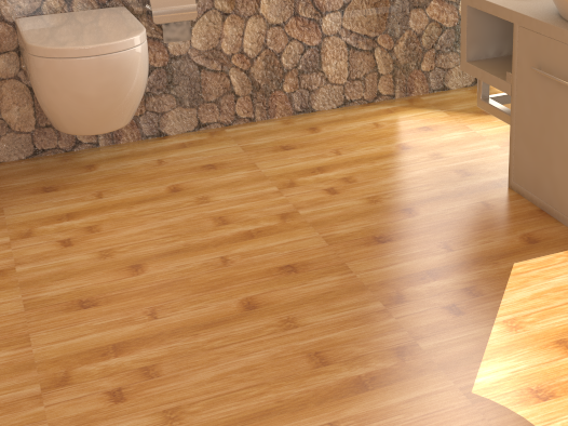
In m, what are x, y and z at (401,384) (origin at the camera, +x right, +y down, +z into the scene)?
(0.26, 0.38, 2.09)

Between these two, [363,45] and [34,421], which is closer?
[34,421]

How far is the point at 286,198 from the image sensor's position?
3057 mm

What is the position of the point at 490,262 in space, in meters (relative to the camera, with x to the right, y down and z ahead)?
(0.56, 0.13, 2.58)

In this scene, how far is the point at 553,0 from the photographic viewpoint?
8.76 ft

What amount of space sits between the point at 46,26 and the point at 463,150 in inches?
57.4

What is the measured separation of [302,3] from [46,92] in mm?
1073

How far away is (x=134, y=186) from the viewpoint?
3.22 metres

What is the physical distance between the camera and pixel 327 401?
2.06 meters

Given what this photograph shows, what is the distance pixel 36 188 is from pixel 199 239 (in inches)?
29.0

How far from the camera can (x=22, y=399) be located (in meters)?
2.15

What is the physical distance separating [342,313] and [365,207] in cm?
64

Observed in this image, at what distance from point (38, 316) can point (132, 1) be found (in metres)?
1.36

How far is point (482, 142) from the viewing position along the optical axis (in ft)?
11.2

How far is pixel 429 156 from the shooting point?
331 centimetres

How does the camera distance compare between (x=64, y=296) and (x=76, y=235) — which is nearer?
(x=64, y=296)

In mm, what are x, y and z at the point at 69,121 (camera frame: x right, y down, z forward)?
(-679, -291, 3112)

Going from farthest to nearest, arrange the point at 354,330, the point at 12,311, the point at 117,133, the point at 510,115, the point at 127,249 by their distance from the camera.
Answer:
1. the point at 117,133
2. the point at 510,115
3. the point at 127,249
4. the point at 12,311
5. the point at 354,330

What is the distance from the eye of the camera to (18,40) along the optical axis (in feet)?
10.8

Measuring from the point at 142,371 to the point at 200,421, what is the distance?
0.82ft

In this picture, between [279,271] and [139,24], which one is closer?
[279,271]

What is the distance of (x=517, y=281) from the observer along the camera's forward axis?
247 centimetres

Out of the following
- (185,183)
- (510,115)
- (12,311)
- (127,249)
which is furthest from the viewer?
(185,183)
